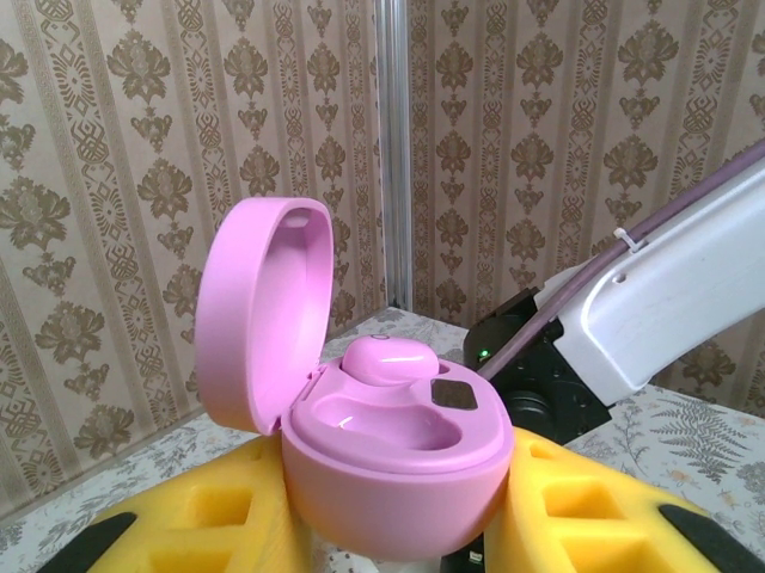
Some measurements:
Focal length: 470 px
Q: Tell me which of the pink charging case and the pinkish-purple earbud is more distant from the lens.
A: The pinkish-purple earbud.
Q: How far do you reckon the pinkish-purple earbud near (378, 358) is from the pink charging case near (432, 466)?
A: Approx. 35mm.
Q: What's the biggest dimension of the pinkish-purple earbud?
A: Approx. 20mm.
